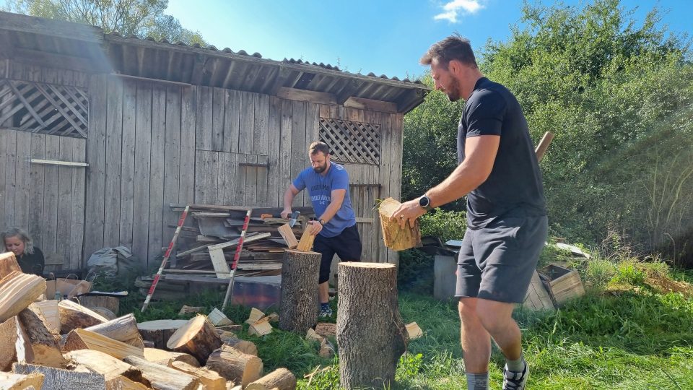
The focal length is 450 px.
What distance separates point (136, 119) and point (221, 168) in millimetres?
1337

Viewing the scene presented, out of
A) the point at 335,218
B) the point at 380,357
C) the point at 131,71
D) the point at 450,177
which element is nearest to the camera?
the point at 450,177

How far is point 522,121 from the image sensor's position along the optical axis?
7.41ft

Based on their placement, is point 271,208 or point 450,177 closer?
point 450,177

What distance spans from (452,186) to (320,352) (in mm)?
2077

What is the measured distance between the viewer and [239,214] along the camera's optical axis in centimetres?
654

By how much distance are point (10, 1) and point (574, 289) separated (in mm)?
22812

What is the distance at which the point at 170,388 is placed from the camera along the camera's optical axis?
2.26 m

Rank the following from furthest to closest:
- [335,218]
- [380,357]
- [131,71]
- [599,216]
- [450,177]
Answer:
[599,216] → [131,71] → [335,218] → [380,357] → [450,177]

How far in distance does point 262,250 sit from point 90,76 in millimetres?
3305

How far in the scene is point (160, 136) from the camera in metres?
6.41

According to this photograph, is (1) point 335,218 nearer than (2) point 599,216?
Yes

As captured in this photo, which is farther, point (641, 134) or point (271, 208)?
point (641, 134)

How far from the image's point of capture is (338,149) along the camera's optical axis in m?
7.50

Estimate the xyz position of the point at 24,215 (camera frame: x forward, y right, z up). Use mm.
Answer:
(5695, -4075, -261)

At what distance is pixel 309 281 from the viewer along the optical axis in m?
4.34

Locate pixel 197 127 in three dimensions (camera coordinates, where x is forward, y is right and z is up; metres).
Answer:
(6.61, -2.19, 0.99)

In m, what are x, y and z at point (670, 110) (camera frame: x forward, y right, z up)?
(10.77, 7.78, 2.03)

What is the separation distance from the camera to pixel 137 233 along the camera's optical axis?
625 centimetres

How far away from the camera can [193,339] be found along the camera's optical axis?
328cm

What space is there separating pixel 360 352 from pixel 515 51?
1744cm

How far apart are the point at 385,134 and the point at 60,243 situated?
5094mm

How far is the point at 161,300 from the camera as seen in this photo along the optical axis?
18.7ft
